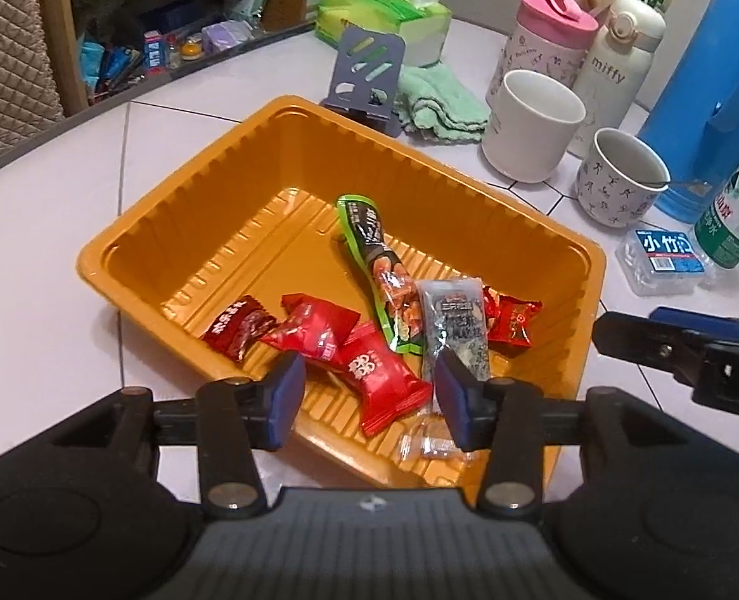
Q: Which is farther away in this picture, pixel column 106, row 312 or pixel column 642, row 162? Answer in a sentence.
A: Pixel column 642, row 162 is the farther one.
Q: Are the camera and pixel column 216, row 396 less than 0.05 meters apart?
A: Nope
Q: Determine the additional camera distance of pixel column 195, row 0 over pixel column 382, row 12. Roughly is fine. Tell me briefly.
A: Roughly 0.54 meters.
